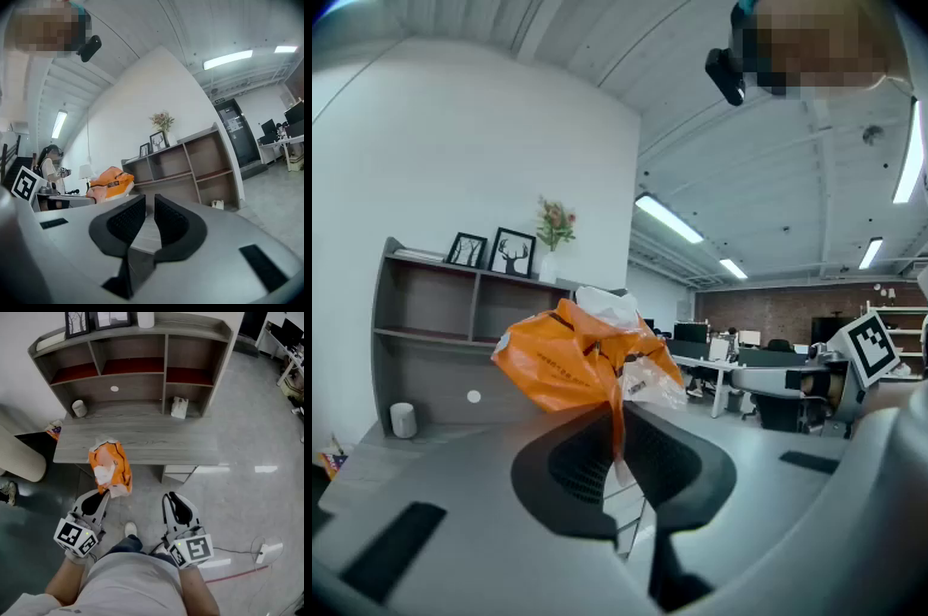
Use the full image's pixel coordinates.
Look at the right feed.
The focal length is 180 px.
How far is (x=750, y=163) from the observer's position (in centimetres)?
144.8

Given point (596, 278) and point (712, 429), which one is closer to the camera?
point (712, 429)

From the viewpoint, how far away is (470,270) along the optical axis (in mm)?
441

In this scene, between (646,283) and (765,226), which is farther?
(646,283)

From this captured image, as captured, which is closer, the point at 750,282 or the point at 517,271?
the point at 517,271

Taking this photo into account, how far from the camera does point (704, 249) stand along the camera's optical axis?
11.978 feet

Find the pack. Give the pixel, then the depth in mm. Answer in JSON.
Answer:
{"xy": [575, 355], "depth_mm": 105}

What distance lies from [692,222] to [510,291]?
123.71 inches

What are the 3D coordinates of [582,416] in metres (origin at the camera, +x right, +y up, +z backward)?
(-0.020, -0.057, -0.085)

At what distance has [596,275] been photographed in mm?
871

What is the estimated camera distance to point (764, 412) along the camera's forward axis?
0.541 feet

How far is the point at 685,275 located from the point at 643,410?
529.1 centimetres

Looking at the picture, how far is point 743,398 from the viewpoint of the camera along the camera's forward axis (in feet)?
8.384

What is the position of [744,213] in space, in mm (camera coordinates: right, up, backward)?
(1966, 1498, -2353)

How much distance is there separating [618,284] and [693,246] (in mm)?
3412

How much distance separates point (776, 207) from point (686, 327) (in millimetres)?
2393

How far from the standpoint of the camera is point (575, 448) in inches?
2.62

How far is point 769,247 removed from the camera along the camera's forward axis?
10.179 feet
